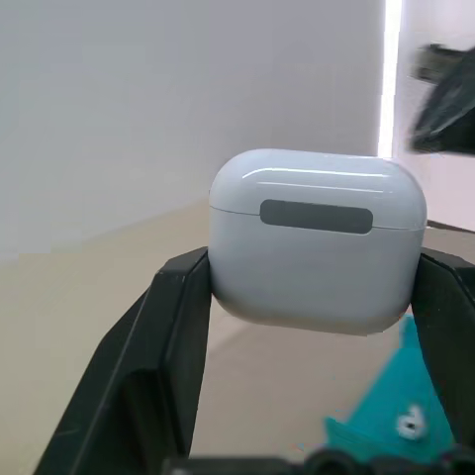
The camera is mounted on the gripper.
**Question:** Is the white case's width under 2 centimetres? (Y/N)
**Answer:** N

